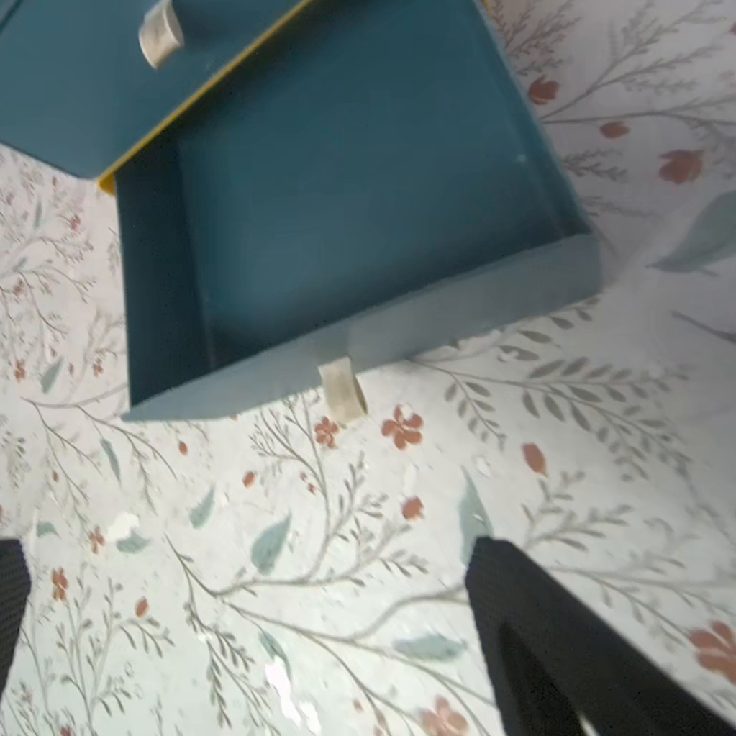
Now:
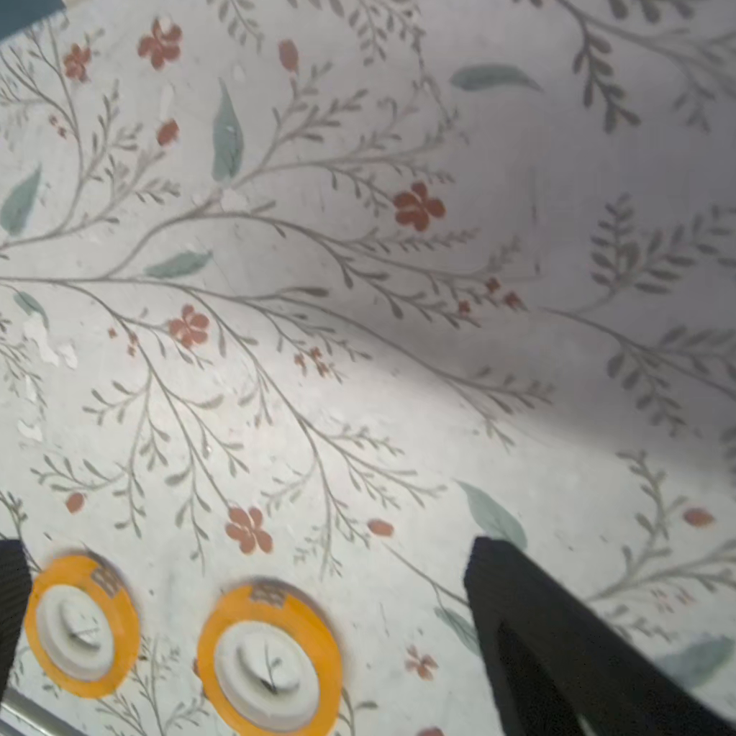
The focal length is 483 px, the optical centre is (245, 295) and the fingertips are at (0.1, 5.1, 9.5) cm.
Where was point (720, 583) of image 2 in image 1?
out of view
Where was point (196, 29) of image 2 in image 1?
[436, 420]
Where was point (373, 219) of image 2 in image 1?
[665, 653]
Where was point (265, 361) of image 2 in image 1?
out of view
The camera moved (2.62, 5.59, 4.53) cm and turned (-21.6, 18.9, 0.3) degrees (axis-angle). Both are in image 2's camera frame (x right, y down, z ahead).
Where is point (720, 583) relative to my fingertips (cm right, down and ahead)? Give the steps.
In image 1: out of view, so can't triangulate
Depth by eye ≈ 13.6 cm
Right of the camera ≈ 13.4 cm
Down from the camera ≈ 7.6 cm
Offset = (right, down, depth) − fingertips = (13.4, 7.6, 13.6) − (0.1, 5.1, 9.5) = (13.3, 2.5, 4.1) cm
Is that point where the fingertips would close? no
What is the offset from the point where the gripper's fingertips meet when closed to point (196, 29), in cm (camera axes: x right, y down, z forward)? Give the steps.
In image 1: (436, 420)
Lens distortion: small, but non-square pixels can throw off triangulation
Depth by eye ≈ 17.1 cm
Right of the camera ≈ -1.7 cm
Down from the camera ≈ -8.8 cm
Offset = (right, down, depth) − fingertips = (-1.7, -8.8, 17.1) − (0.1, 5.1, 9.5) = (-1.8, -13.9, 7.6) cm
Is that point where the fingertips would close? no
